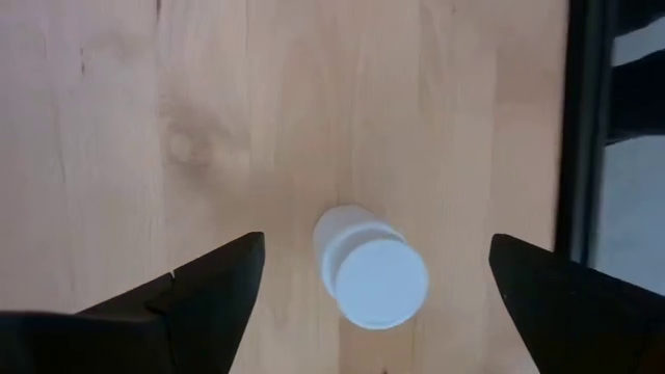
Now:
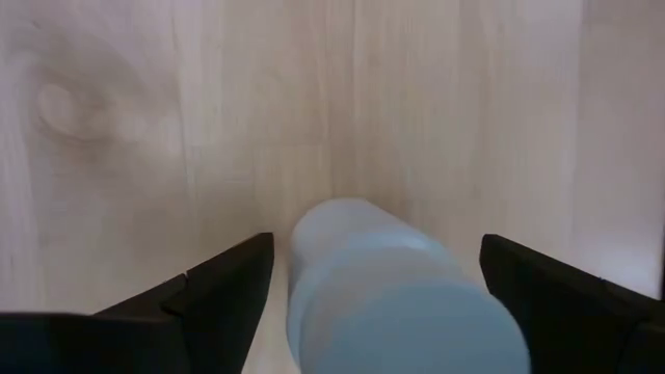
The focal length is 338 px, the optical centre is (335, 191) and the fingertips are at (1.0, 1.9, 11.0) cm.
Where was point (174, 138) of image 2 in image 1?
[245, 165]
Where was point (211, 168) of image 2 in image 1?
[267, 186]
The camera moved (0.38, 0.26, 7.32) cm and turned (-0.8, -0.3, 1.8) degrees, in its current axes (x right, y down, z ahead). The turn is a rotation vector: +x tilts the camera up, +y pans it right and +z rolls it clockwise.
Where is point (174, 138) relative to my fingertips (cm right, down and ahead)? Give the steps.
In image 1: (245, 165)
Lens distortion: small
Without the rotation = (245, 165) rotated by (0.8, 0.3, -1.8) degrees = (246, 163)
Parallax in x = 246 - 174 = 72 px
Pixels from centre = 246 - 335 = -89 px
Depth = (focal length × move right - pixels from centre × move ahead) / parallax = (338 × 0.38 - (-89) × 7.32) / 72 = (128.44 - (-651.48)) / 72 = 779.92 / 72 = 10.8 cm
Right of the camera = (x - centre x) × depth / focal length = (174 - 335) × 10.8 / 338 = -5.1 cm
Down from the camera = (y - centre y) × depth / focal length = (138 - 191) × 10.8 / 338 = -1.7 cm
From the fingertips = (right, down, depth) - fingertips = (-5.1, -1.7, 10.8) - (1.0, 1.9, 11.0) = (-6.1, -3.6, -0.2) cm
Would the fingertips close on that exact spot? no
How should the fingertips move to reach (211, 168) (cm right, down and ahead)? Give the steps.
In image 1: (267, 186)
Lens distortion: small
Without the rotation = (267, 186) rotated by (0.8, 0.3, -1.8) degrees = (269, 183)
Parallax in x = 269 - 211 = 58 px
Pixels from centre = 269 - 335 = -66 px
Depth = (focal length × move right - pixels from centre × move ahead) / parallax = (338 × 0.38 - (-66) × 7.32) / 58 = (128.44 - (-483.12)) / 58 = 611.56 / 58 = 10.5 cm
Right of the camera = (x - centre x) × depth / focal length = (211 - 335) × 10.5 / 338 = -3.9 cm
Down from the camera = (y - centre y) × depth / focal length = (168 - 191) × 10.5 / 338 = -0.7 cm
From the fingertips = (right, down, depth) - fingertips = (-3.9, -0.7, 10.5) - (1.0, 1.9, 11.0) = (-4.9, -2.6, -0.5) cm
Would the fingertips close on that exact spot? no
